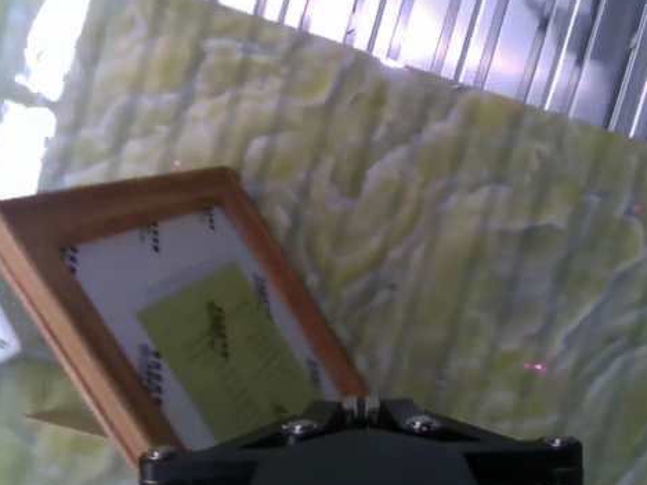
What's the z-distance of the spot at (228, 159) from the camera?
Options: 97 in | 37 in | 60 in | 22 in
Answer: 22 in
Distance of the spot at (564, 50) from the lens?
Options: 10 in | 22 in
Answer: 22 in
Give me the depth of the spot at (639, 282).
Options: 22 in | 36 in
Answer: 22 in
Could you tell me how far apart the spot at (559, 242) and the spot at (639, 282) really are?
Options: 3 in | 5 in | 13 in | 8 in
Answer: 3 in
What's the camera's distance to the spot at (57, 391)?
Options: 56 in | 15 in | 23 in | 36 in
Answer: 23 in
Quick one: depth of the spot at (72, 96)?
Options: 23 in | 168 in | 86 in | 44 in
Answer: 23 in
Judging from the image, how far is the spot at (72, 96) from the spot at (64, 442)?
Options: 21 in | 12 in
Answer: 12 in
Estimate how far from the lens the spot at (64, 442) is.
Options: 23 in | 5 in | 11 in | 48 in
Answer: 23 in
